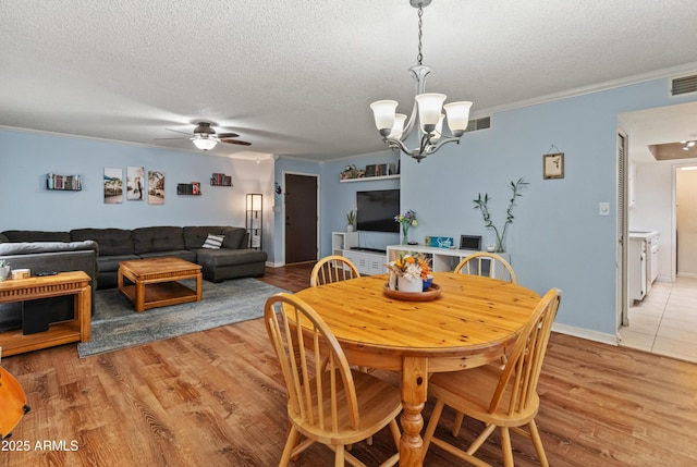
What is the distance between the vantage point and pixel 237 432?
1.82 metres

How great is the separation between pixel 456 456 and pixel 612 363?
73.9 inches

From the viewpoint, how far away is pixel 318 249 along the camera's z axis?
25.6ft

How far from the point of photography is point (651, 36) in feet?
7.34

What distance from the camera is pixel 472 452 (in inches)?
60.8

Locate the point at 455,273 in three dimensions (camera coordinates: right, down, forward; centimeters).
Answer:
(82, 31, 257)

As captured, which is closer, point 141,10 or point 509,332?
point 509,332

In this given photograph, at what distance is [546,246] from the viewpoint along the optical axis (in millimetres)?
3430

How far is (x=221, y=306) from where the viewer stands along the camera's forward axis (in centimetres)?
414

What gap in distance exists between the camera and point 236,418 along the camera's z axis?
1.95 metres

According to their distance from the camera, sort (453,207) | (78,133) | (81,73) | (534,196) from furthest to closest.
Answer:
(78,133), (453,207), (534,196), (81,73)

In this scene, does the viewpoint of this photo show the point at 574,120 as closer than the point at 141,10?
No

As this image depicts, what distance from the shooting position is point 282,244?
7.11m

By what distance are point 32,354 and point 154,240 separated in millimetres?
3279

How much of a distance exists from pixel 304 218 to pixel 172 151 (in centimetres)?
285

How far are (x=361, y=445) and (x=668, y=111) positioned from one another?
12.1ft

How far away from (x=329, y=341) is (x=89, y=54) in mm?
2875

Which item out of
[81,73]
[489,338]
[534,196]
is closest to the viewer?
[489,338]

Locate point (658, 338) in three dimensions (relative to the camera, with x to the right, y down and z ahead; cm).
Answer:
(287, 97, 312)

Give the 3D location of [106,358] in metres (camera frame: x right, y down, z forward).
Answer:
(-1.94, 1.00, 2.70)

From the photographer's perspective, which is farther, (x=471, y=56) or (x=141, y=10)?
(x=471, y=56)

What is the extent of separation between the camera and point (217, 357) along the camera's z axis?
275cm

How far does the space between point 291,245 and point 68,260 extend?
4280 millimetres
